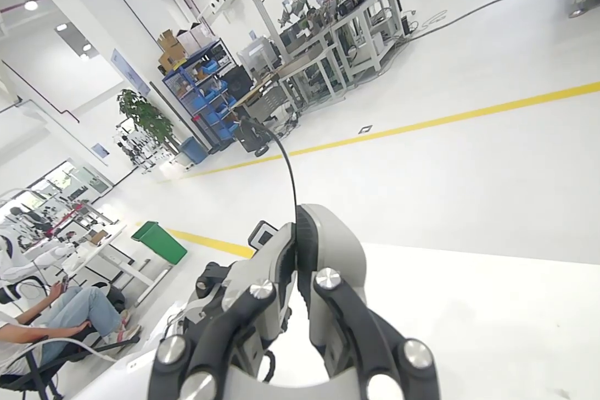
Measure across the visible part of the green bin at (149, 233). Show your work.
Real size ≈ 52.4 cm
Edge pixels: (140, 227), (183, 256)
Size in the image = √((183 - 140)² + (256 - 227)²) = 52 px
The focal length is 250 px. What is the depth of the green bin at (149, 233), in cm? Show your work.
Depth = focal length · real size / size in the image = 250 · 52.4 / 52 = 251.9 cm
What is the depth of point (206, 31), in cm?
508.6
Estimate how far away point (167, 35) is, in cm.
454.2
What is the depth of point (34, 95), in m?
5.585
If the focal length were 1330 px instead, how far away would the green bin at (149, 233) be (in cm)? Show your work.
Depth = focal length · real size / size in the image = 1330 · 52.4 / 52 = 1340.2 cm
